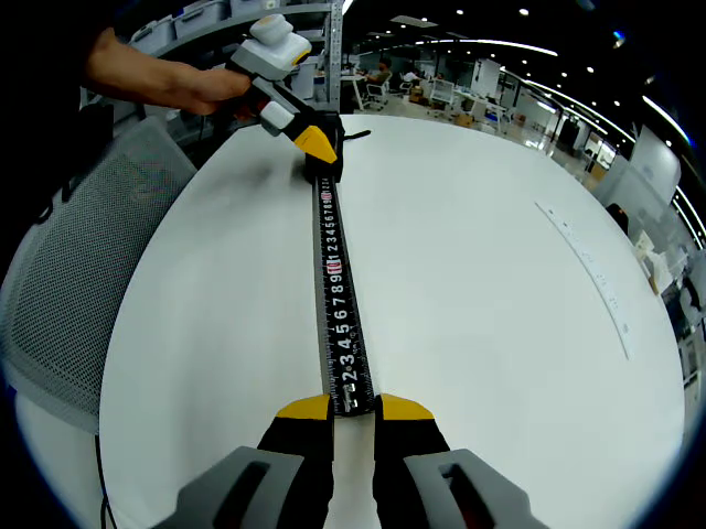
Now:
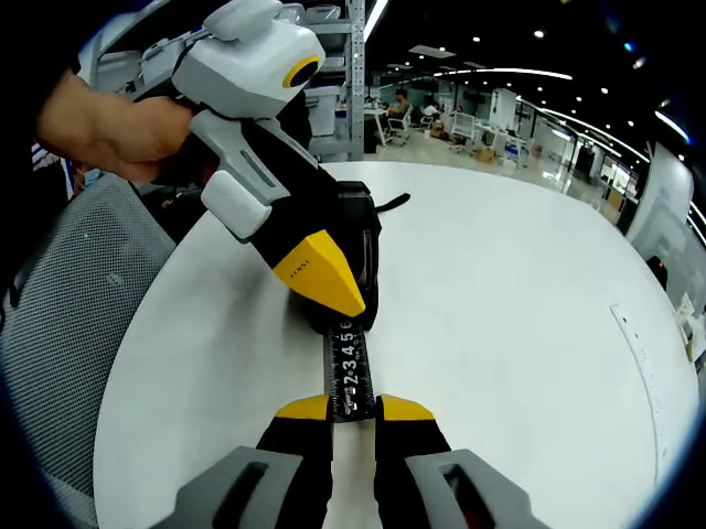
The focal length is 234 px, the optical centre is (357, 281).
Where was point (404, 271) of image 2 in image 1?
[363, 162]
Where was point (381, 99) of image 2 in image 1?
[359, 66]
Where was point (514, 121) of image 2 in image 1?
[497, 90]
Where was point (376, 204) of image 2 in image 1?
[346, 132]
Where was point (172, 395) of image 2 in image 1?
[211, 225]
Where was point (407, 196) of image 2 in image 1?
[371, 131]
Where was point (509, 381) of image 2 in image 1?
[430, 207]
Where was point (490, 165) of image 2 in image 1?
[468, 130]
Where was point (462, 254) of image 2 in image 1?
[404, 157]
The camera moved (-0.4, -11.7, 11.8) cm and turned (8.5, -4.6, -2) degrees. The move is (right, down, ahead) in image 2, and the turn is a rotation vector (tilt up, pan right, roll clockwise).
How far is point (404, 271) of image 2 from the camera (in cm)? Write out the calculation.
Match in image 1: (363, 162)
Lens distortion: too large to triangulate
Depth by eye ~ 21.2 cm
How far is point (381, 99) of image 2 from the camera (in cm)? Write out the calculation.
Match in image 1: (359, 66)
Lens distortion: too large to triangulate
Depth by eye ~ 409.4 cm
